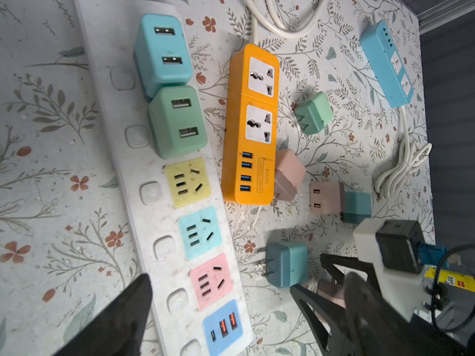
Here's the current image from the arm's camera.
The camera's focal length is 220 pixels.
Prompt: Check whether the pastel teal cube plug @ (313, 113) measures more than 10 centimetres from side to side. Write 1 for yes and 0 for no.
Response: 0

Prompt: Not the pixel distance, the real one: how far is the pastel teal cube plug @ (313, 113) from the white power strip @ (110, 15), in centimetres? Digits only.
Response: 23.1

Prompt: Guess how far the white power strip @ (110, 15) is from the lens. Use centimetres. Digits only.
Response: 16.4

